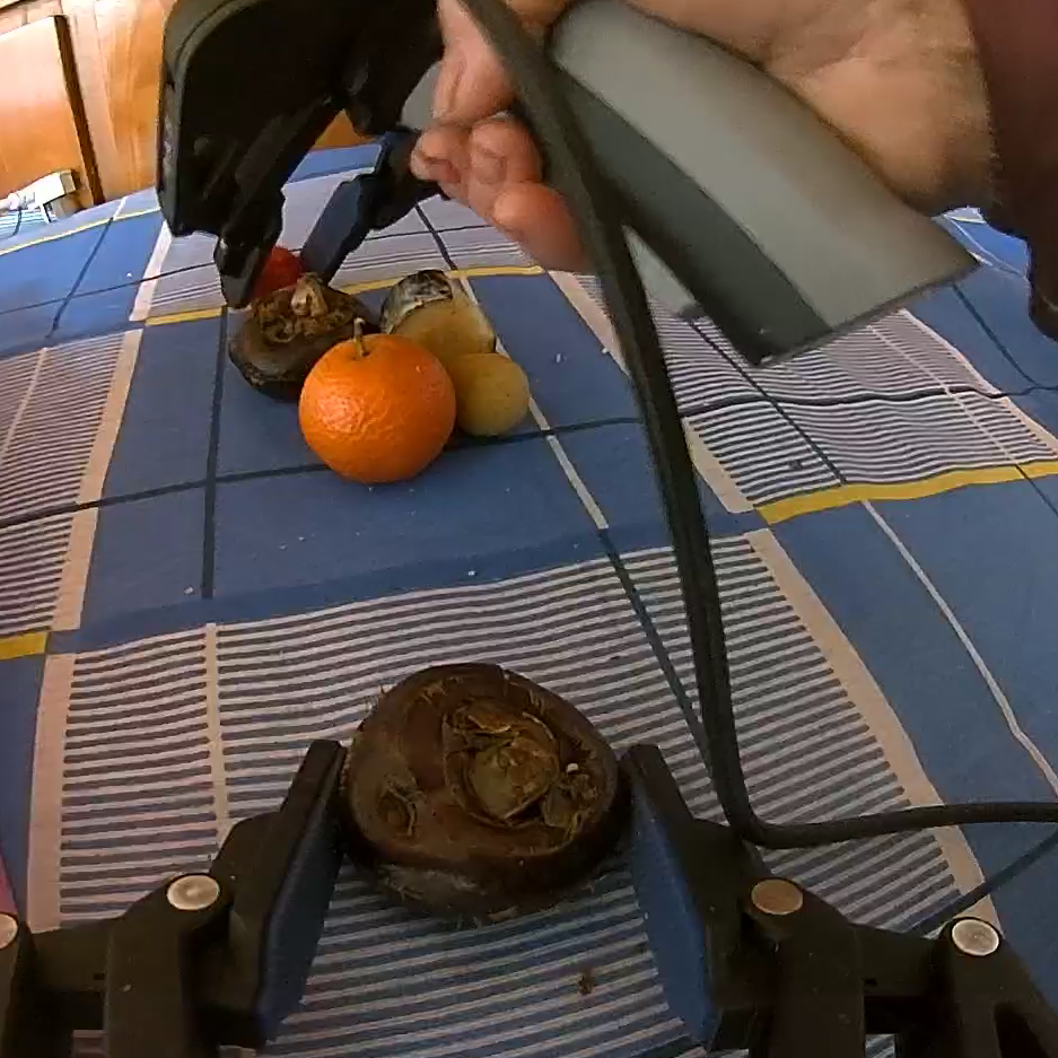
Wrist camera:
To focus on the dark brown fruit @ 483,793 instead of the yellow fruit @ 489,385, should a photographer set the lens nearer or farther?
Nearer
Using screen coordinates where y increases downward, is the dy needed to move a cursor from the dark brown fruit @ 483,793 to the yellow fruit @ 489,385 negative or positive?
Negative
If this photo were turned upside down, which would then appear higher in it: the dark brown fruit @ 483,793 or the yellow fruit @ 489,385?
The dark brown fruit
